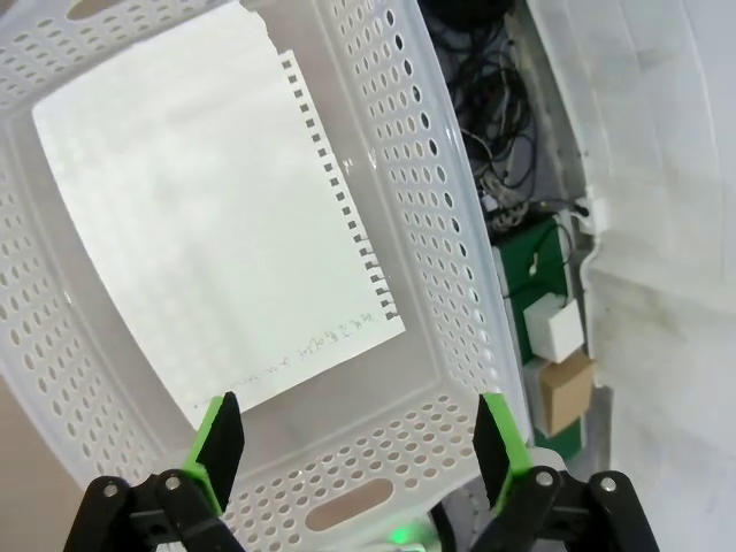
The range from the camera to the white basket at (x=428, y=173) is 7.3 inches.
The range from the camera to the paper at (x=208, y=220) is 7.9 inches.
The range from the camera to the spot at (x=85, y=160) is 6.7 inches.
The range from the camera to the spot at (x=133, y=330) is 7.9 inches.
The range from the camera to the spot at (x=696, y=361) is 40.1 inches.
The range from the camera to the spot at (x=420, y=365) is 10.5 inches.
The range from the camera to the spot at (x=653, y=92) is 34.7 inches.
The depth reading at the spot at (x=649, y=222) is 43.8 inches.
